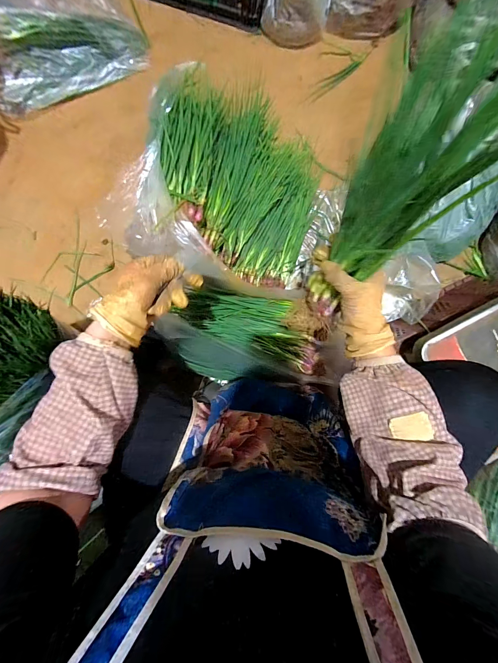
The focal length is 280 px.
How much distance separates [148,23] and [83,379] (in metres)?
1.000

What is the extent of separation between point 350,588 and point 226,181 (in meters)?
0.624

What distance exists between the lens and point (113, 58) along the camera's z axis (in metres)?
0.743

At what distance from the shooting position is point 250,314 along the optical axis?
2.049 feet

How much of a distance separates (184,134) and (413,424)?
62.2cm

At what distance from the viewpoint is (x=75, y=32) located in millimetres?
689

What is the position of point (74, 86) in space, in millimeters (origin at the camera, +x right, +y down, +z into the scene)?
(-468, -658, 750)

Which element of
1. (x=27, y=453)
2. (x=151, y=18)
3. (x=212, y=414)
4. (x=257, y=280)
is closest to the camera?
(x=27, y=453)

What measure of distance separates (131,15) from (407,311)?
3.579 feet

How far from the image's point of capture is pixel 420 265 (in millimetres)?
707

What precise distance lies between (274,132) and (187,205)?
274 mm

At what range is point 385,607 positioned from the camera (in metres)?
0.191

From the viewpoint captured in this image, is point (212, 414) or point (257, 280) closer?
point (212, 414)

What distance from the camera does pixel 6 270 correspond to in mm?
754

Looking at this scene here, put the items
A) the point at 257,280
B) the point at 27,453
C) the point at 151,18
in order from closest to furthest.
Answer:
the point at 27,453, the point at 257,280, the point at 151,18

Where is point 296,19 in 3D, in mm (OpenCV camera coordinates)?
(124, -823, 737)

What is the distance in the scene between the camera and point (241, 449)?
0.420 m

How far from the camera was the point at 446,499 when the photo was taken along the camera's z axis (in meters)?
0.269

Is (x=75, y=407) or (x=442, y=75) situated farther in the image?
(x=442, y=75)

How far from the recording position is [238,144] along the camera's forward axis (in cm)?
57.5

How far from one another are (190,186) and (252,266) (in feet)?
0.700

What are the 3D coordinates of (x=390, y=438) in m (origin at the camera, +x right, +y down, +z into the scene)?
(0.162, 0.123, 0.321)

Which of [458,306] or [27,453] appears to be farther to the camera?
[458,306]
